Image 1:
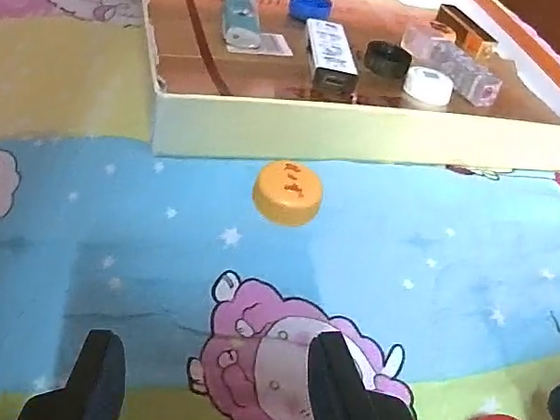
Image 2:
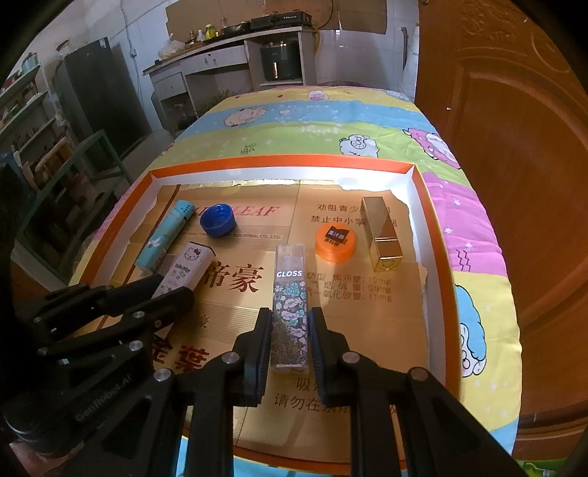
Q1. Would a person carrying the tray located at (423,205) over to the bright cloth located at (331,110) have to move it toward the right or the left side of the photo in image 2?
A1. left

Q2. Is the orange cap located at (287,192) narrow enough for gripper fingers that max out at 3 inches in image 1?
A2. yes

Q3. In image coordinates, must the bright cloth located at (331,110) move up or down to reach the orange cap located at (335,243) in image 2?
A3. down

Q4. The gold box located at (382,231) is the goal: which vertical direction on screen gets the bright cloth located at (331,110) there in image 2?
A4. down

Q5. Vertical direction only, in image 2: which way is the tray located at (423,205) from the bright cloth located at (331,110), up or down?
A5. down

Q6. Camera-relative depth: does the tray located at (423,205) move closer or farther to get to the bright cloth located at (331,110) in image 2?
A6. farther

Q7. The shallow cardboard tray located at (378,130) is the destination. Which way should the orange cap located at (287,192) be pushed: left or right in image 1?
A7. right

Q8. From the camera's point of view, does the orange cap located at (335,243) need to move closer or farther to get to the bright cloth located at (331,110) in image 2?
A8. farther

